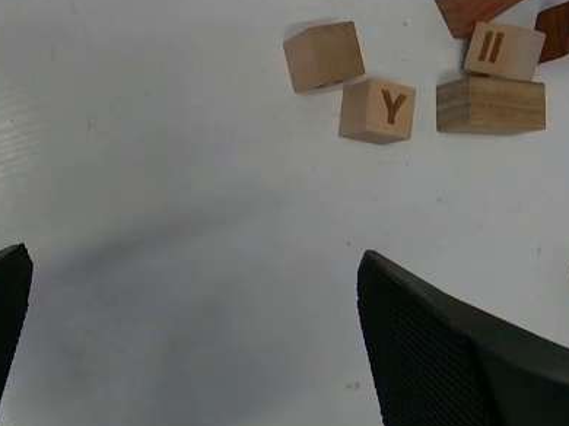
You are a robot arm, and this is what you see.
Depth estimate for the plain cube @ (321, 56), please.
30.3 cm

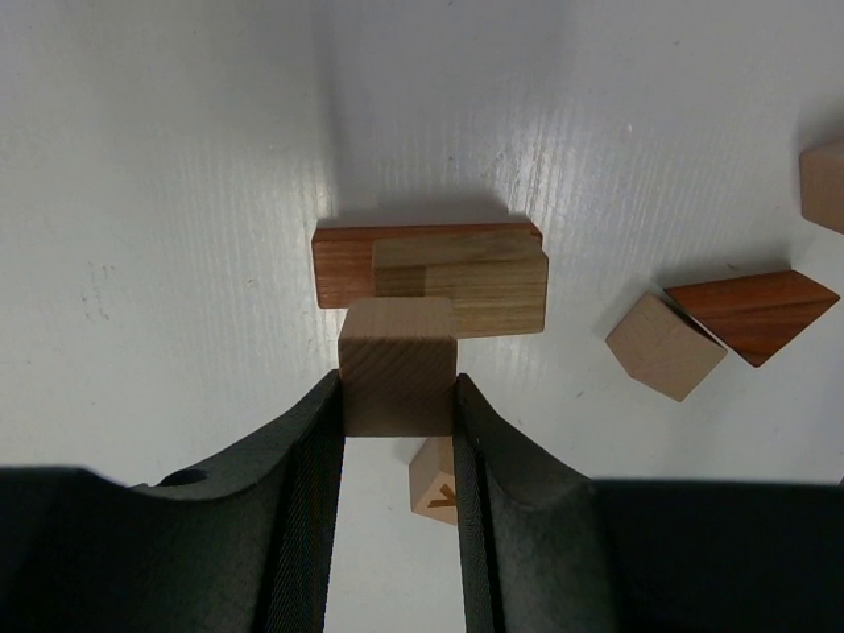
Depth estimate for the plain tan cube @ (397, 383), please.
13.7 cm

